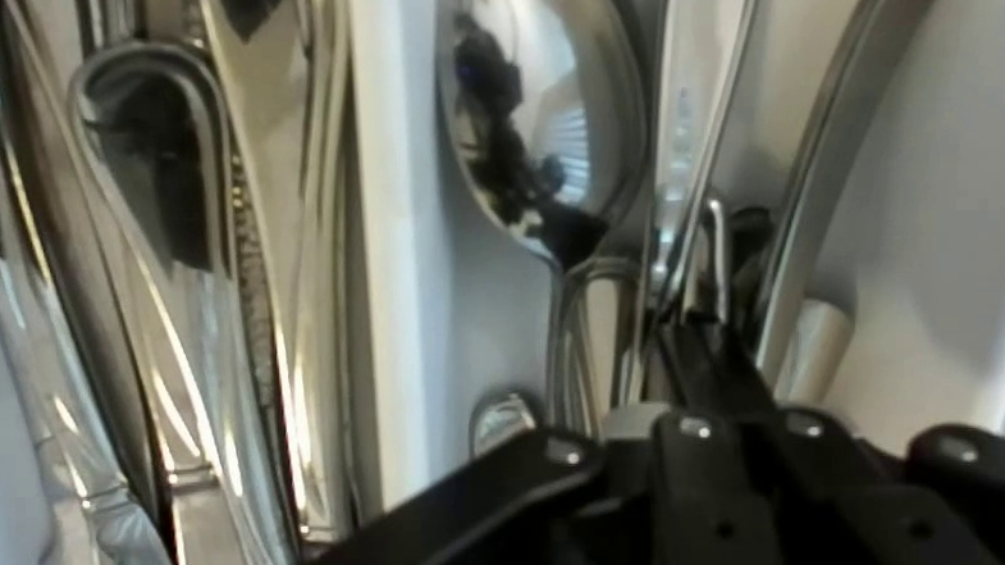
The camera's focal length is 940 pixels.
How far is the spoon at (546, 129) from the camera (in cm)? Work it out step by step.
Actual size ~ 3.2 cm
Opposite edges: (449, 143), (645, 115)
Size in pixels = sqrt((645 - 449)**2 + (143 - 115)**2) = 198 px
Depth = focal length * actual size / size in pixels = 940 * 3.2 / 198 = 15.2 cm
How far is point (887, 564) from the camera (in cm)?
9.3
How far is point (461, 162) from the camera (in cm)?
15.0
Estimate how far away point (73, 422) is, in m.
0.169
